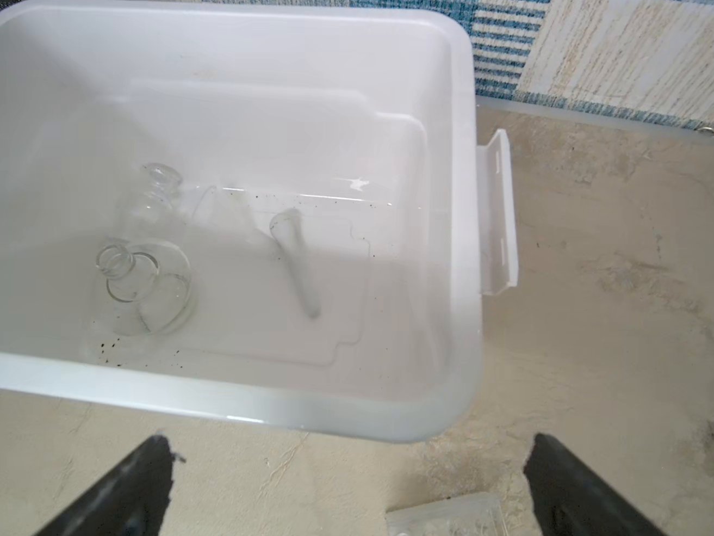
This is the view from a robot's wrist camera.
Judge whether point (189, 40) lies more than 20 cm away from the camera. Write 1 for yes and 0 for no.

1

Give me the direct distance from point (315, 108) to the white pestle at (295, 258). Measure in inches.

5 in

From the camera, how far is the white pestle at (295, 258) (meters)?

0.36 m

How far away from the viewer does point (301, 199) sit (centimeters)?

38 cm

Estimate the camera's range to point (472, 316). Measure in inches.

6 in

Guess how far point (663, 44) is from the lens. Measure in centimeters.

37 cm

